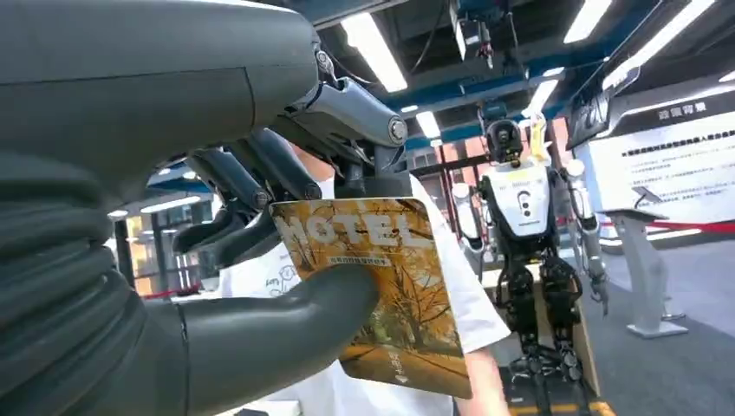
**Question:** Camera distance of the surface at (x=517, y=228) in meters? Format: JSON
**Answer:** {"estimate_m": 1.77}

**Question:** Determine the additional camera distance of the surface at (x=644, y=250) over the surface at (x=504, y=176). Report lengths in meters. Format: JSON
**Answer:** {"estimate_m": 0.94}

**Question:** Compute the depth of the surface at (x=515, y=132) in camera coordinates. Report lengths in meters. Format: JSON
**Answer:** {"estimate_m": 1.85}

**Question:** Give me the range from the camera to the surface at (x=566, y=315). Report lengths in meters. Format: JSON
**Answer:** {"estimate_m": 1.86}

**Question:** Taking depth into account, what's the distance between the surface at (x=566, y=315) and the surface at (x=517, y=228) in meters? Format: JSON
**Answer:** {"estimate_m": 0.53}

